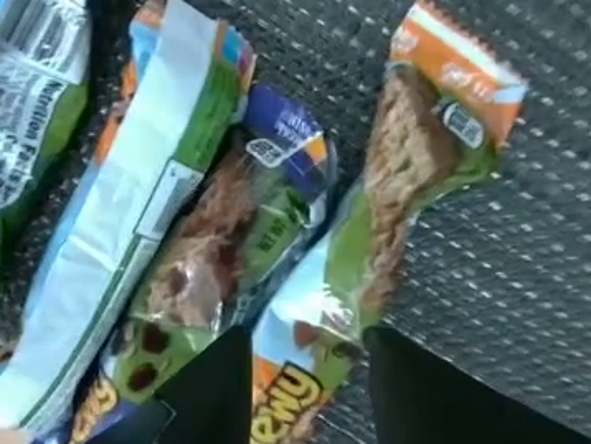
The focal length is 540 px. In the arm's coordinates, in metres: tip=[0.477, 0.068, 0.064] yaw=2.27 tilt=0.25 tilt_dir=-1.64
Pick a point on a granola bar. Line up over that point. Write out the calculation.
Granola bar: at (299, 387)
Where the gripper would land: (320, 318)
Gap right in the picture ≈ -0.005 m
Gap up in the picture ≈ -0.018 m
Picture right, in the arm's axes = (cos(yaw), sin(yaw)) = (cos(2.27), sin(2.27)) = (-0.644, 0.765)
Picture up, in the arm's axes = (-sin(yaw), cos(yaw)) = (-0.765, -0.644)
Move = gap right · picture right + gap up · picture up = -0.005 · (-0.644, 0.765) + (-0.018) · (-0.765, -0.644) = (0.017, 0.008) m
Target = tip + move = (0.477, 0.068) + (0.017, 0.008) = (0.494, 0.076) m
Length of the move = √(0.017² + 0.008²) = 0.019 m
Already lined up (within 0.02 m)? 0.019 < 0.02, so yes
